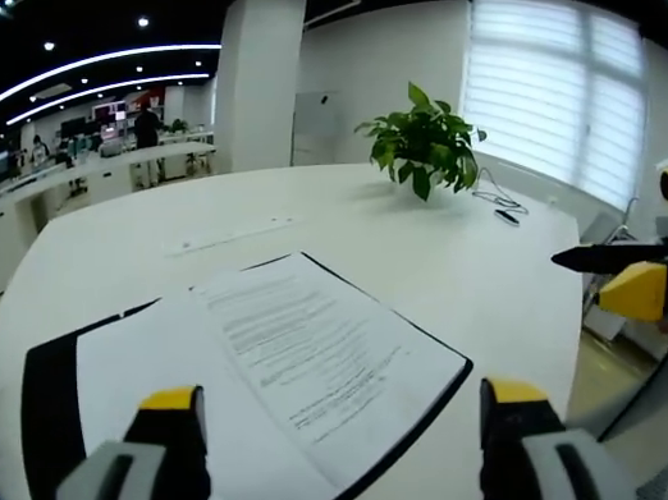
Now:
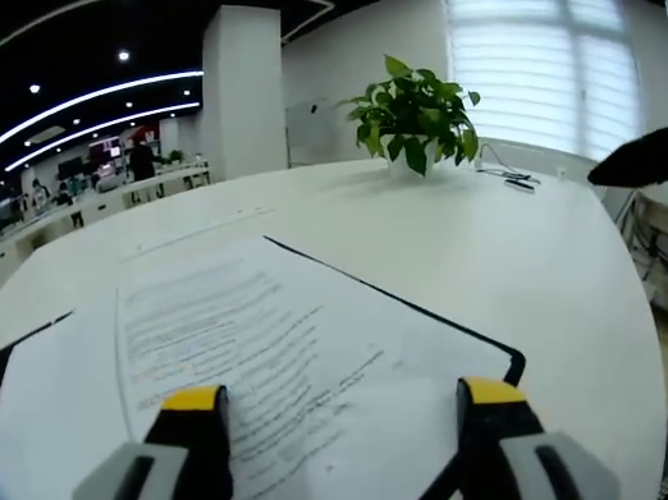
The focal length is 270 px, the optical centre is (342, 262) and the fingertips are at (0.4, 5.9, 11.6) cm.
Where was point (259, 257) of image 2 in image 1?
[306, 275]
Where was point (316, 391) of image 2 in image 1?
[354, 393]
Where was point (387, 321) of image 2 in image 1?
[401, 340]
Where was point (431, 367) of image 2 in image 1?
[426, 376]
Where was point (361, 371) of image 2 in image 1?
[384, 378]
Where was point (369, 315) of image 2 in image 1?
[390, 334]
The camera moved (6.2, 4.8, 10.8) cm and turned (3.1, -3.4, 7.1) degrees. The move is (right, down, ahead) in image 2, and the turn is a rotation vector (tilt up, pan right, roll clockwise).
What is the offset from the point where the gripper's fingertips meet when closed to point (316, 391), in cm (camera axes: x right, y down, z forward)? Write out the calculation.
Same point in image 1: (354, 393)
Lens distortion: too large to triangulate
Estimated depth ≈ 11.7 cm
Right of the camera ≈ -1.2 cm
Down from the camera ≈ 6.1 cm
From the fingertips = (right, down, depth) - fingertips = (-1.2, 6.1, 11.7) - (0.4, 5.9, 11.6) = (-1.6, 0.2, 0.1) cm
If I closed now, would that point be between the fingertips? yes
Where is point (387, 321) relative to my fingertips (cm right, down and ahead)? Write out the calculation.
Same point in image 1: (401, 340)
Lens distortion: too large to triangulate
Estimated depth ≈ 16.3 cm
Right of the camera ≈ 2.8 cm
Down from the camera ≈ 3.7 cm
From the fingertips = (right, down, depth) - fingertips = (2.8, 3.7, 16.3) - (0.4, 5.9, 11.6) = (2.4, -2.2, 4.7) cm
If I closed now, would that point be between the fingertips? no
